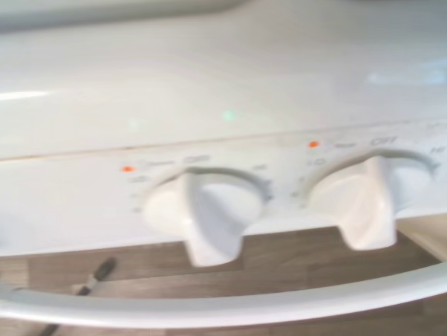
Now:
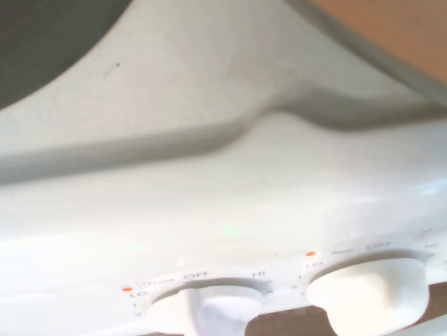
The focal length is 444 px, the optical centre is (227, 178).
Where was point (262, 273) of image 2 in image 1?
[263, 167]
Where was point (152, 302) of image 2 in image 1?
[152, 191]
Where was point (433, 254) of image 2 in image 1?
[439, 164]
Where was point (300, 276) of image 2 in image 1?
[301, 179]
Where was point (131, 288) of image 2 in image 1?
[130, 168]
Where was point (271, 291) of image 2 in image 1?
[271, 196]
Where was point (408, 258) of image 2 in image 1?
[414, 160]
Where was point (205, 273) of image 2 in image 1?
[206, 158]
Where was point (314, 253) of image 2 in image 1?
[317, 143]
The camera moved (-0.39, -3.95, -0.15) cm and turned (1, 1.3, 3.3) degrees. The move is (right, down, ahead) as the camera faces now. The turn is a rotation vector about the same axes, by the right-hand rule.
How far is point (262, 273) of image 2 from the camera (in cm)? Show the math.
In image 1: (263, 167)
Lens distortion: small
With the camera's turn undone = (263, 167) rotated by (-1, -1.3, -3.3) degrees = (252, 173)
Disparity in y = 173 - 273 = -100 px
Pixels from centre = 173 - 178 = -5 px
Depth = (focal length × move down - pixels from centre × move ahead) / disparity = (444 × (-3.95) - (-5) × (-0.15)) / (-100) = (-1753.8 - 0.75) / (-100) = -1754.55 / (-100) = 17.5 cm
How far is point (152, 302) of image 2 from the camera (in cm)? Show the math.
In image 1: (152, 191)
Lens distortion: small
With the camera's turn undone = (152, 191) rotated by (-1, -1.3, -3.3) degrees = (143, 203)
Disparity in y = 203 - 302 = -99 px
Pixels from centre = 203 - 178 = 25 px
Depth = (focal length × move down - pixels from centre × move ahead) / disparity = (444 × (-3.95) - 25 × (-0.15)) / (-99) = (-1753.8 - (-3.75)) / (-99) = -1750.05 / (-99) = 17.7 cm
